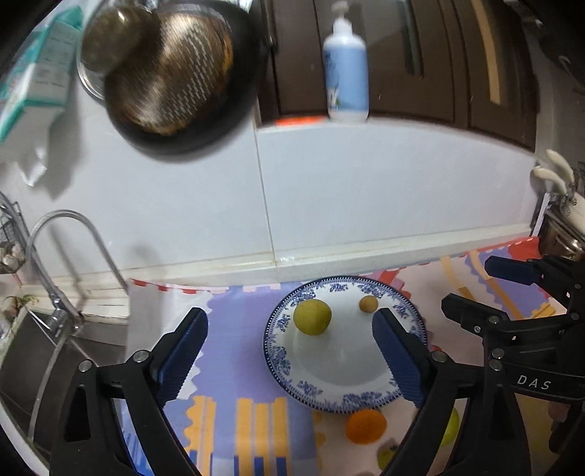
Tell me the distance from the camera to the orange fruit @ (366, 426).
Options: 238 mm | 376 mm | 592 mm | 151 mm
151 mm
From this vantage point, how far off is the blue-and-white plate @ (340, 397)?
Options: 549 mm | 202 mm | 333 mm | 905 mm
202 mm
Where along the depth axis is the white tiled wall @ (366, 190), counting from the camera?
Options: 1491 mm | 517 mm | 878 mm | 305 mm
305 mm
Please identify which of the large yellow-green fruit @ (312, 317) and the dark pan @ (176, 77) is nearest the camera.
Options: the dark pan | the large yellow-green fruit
the dark pan
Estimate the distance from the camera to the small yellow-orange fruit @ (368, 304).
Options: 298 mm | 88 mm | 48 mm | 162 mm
298 mm
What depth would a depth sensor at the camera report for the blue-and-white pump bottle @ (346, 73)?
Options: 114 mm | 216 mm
216 mm
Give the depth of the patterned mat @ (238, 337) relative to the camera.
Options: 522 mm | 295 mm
295 mm
